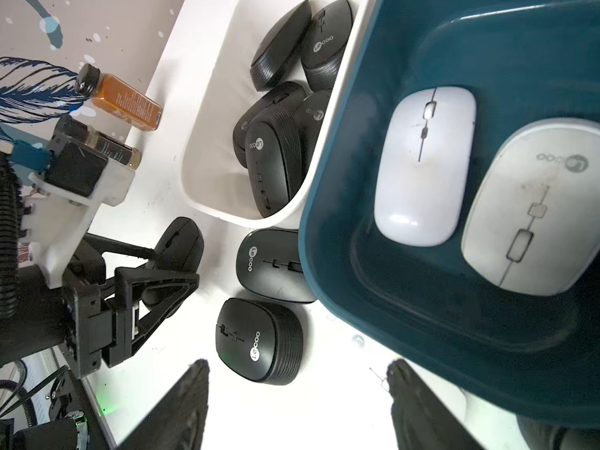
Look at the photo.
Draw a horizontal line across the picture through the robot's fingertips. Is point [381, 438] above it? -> No
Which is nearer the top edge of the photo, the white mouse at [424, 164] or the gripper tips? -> The white mouse at [424, 164]
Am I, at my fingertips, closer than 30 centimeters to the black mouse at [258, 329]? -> Yes
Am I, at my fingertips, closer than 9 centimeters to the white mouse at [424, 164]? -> No
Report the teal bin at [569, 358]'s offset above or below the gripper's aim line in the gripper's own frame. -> Down by 2.6 centimeters
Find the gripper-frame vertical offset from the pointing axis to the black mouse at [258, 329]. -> Down by 7.9 centimeters
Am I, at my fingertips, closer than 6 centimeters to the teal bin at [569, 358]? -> No
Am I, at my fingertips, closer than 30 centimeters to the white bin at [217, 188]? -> Yes
